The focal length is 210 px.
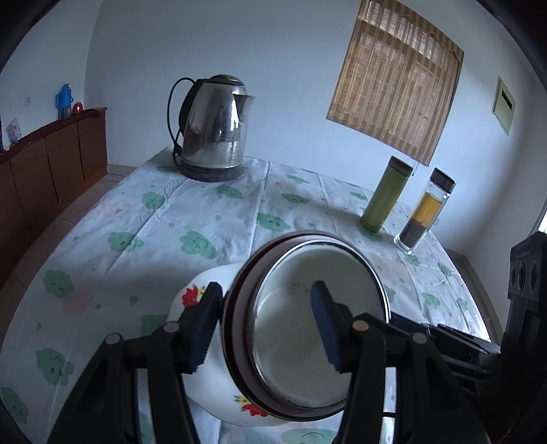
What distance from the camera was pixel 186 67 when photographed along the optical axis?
121.8 centimetres

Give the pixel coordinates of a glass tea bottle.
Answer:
[424,212]

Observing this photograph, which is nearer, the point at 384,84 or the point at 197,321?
the point at 197,321

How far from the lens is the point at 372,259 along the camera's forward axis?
0.379 metres

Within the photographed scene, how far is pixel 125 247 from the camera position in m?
0.261

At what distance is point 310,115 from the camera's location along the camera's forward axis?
4.822 feet

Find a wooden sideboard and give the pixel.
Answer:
(47, 164)

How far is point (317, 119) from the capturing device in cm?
148.8

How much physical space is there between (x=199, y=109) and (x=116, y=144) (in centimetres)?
202.9

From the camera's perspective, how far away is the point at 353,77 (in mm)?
1243

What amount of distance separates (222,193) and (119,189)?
23.5 centimetres

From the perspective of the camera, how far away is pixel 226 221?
1.194 ft

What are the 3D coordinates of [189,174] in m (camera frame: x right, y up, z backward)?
(-0.184, 0.141, -0.457)

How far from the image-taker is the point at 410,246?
1.422 ft

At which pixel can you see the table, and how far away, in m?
[212,218], 0.360 m

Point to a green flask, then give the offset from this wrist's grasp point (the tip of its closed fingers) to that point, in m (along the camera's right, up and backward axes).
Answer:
[384, 194], offset (0.270, 0.124, -0.292)

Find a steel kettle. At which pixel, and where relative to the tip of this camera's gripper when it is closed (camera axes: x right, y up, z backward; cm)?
[215,126], offset (-11.5, 27.2, -27.9)

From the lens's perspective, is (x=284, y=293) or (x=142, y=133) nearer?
(x=284, y=293)

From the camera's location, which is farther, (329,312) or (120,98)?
(120,98)

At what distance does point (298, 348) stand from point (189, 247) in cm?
22.4

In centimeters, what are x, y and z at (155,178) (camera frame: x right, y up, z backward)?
(-26.0, 12.7, -42.3)

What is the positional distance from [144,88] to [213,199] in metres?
1.833
